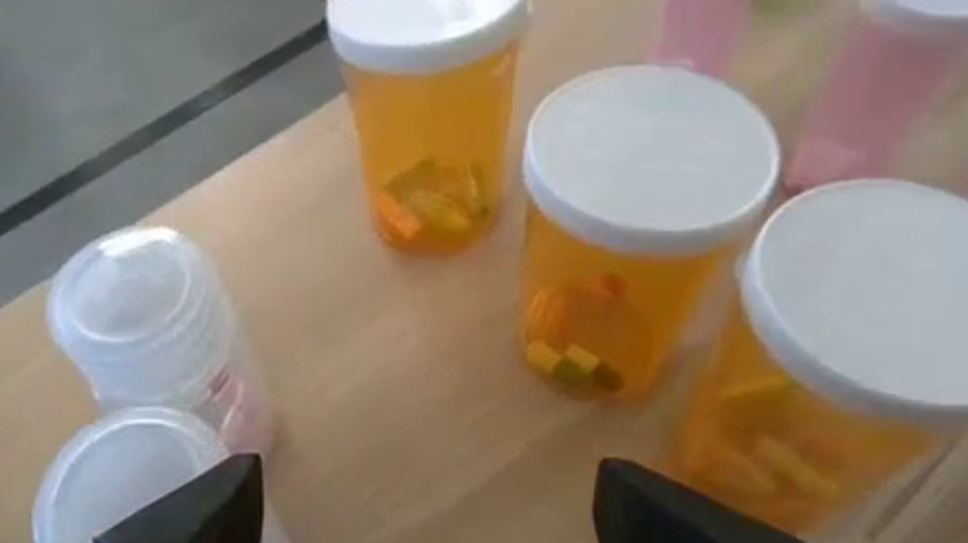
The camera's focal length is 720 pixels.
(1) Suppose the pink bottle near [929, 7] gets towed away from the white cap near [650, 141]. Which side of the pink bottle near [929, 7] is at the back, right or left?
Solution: left
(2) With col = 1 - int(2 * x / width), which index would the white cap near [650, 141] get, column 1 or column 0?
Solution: column 0
